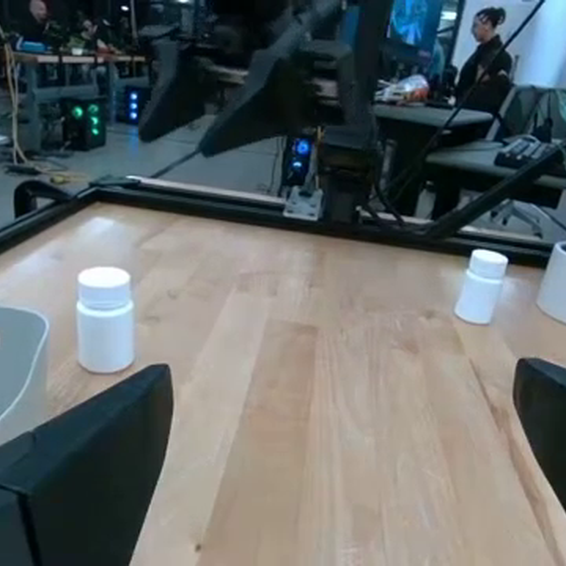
1. 2 inches of clearance, enough for the bottle at column 106, row 316? Write 1 for yes and 0 for no.
1
2. Next, the distance between the white cap at column 106, row 282 and the bottle at column 106, row 316. Answer in inches. Just the number.
1.0
3. How wide must the gripper open to fit around the white cap at column 106, row 282, in inches? Just the number.
1.4
4. From this vantage point, how far off is the bottle at column 106, row 316, in inches? Just the number.
14.3
